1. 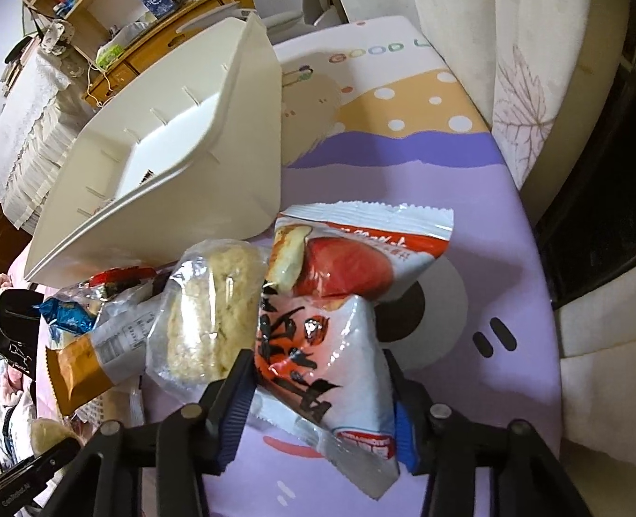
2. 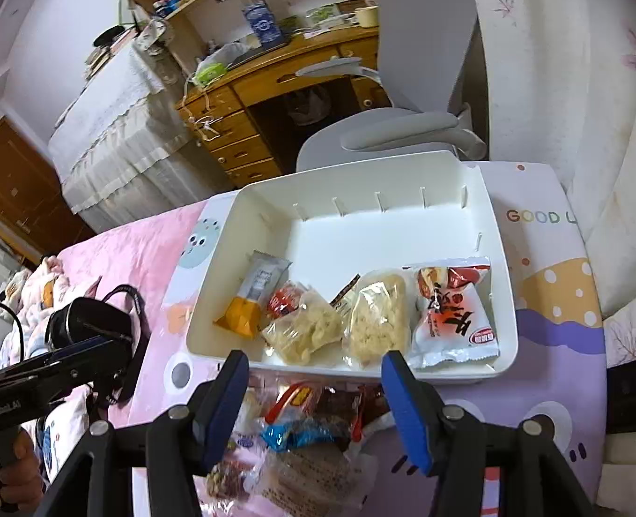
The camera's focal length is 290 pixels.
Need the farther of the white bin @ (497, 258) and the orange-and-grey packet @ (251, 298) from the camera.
orange-and-grey packet
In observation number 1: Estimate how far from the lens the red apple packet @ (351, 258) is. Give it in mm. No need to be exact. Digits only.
101
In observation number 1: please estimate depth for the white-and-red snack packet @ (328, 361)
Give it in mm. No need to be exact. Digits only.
93
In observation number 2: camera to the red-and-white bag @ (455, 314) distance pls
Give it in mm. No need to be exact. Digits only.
230
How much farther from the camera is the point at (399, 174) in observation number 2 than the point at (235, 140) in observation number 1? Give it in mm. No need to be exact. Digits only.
198
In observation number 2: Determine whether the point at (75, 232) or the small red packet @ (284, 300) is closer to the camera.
small red packet @ (284, 300)
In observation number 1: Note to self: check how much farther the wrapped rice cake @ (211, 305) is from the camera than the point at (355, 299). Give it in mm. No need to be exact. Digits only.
51
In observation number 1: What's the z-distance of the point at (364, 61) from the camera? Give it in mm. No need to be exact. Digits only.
239
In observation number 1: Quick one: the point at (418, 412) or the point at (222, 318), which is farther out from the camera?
point at (222, 318)
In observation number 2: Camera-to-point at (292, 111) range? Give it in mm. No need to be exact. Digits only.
1466
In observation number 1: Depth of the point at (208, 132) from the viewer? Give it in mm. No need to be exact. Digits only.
111
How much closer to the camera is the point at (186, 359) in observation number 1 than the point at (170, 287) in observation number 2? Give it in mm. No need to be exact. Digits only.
345
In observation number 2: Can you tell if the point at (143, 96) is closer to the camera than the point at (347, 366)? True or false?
false
